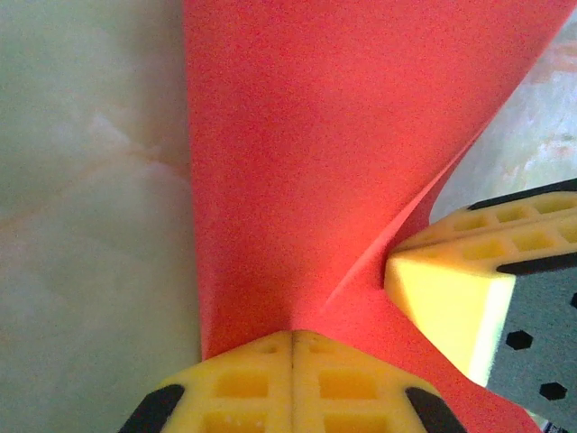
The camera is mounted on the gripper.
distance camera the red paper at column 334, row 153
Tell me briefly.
Its depth is about 9.2 cm.
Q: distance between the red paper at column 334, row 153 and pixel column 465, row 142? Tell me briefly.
Best guess: 7.8 cm.
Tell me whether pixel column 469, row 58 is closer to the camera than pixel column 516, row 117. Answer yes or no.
yes
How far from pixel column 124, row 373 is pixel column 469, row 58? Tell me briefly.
roughly 14.3 cm
